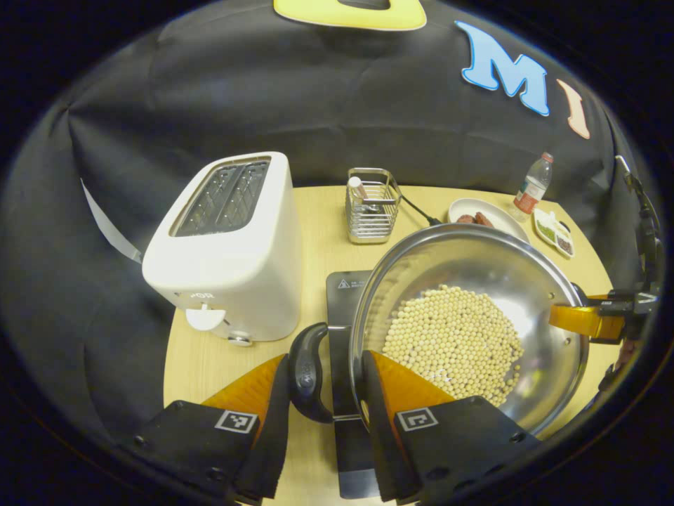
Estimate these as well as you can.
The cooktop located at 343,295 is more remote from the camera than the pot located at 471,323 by seven centimetres.
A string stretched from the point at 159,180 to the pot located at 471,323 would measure sixty-two centimetres.
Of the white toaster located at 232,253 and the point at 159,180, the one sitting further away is the point at 159,180.
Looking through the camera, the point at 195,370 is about twenty-two centimetres away.
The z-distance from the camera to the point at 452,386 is fifteen centimetres.
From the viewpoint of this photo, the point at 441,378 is sixteen centimetres away.
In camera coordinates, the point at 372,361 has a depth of twelve centimetres.
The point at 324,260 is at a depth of thirty-five centimetres.
